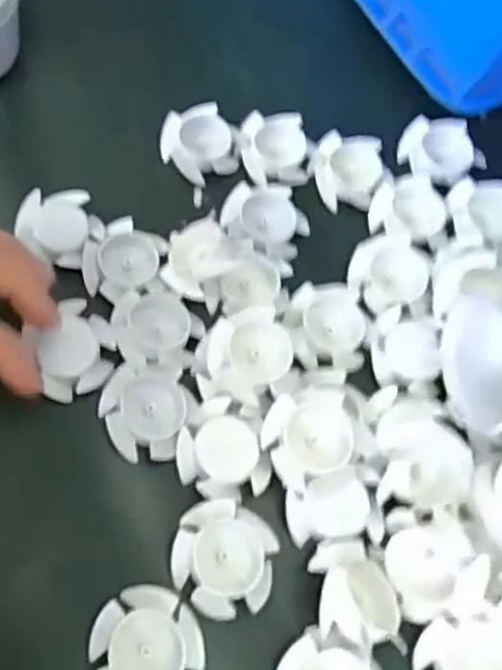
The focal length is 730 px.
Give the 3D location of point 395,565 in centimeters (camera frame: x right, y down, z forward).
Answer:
(5.4, 8.7, 31.5)

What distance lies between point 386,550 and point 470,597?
0.108 feet

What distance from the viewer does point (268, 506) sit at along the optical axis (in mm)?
322

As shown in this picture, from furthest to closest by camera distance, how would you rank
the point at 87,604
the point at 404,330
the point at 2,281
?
the point at 404,330, the point at 87,604, the point at 2,281

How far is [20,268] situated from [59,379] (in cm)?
5.9

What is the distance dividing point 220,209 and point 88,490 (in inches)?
5.65

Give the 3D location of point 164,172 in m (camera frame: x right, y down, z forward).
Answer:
(-0.045, -0.084, 0.368)

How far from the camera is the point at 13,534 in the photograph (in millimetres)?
301

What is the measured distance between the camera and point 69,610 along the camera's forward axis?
301 mm

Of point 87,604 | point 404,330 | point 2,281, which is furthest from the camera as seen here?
point 404,330

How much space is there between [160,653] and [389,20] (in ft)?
1.09

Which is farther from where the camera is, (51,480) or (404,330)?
(404,330)

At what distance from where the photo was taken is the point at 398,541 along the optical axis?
1.031 ft

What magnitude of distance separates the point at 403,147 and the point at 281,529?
20.5 cm

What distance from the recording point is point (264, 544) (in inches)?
12.07

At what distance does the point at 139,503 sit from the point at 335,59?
0.28 meters

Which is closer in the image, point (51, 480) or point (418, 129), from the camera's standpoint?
point (51, 480)

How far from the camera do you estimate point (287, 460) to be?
0.31 m

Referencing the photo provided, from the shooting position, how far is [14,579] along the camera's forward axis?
299 millimetres

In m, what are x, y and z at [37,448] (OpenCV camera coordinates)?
(-0.090, 0.047, 0.306)

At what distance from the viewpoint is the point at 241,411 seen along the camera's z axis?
12.84 inches

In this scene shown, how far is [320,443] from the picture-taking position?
0.32 meters
